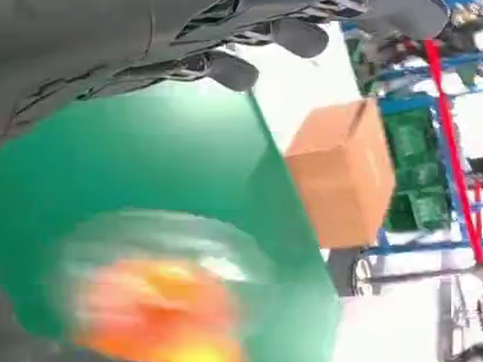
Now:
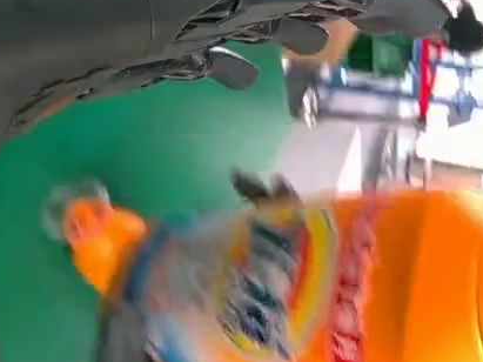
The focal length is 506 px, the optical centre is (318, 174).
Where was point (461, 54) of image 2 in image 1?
out of view
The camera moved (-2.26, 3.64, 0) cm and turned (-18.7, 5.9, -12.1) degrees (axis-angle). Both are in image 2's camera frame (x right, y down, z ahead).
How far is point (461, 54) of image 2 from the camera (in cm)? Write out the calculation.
Match in image 1: out of view, so can't triangulate
Depth by eye ~ 309.1 cm
